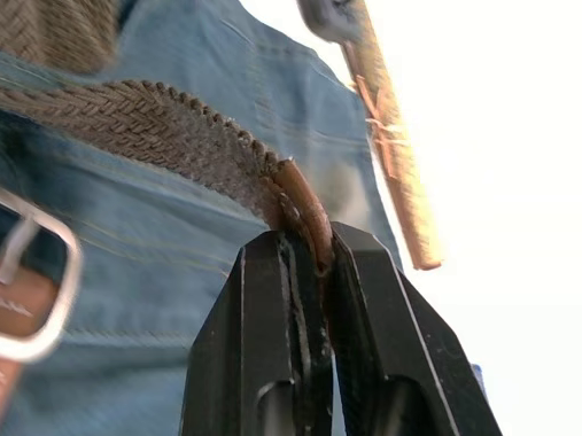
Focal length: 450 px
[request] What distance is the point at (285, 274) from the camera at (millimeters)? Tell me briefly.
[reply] Depth: 73 mm.
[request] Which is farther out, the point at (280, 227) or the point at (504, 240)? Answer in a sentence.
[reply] The point at (504, 240) is farther.
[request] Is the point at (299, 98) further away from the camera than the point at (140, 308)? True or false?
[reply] True.
